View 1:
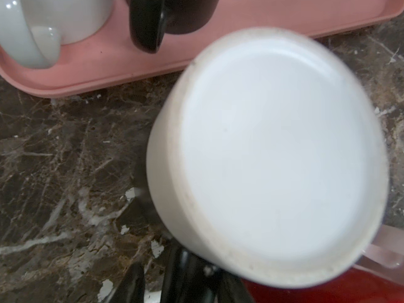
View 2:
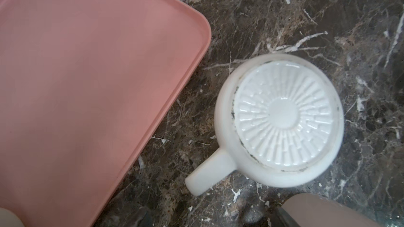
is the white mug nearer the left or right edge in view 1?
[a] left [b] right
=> b
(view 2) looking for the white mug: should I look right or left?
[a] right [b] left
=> a
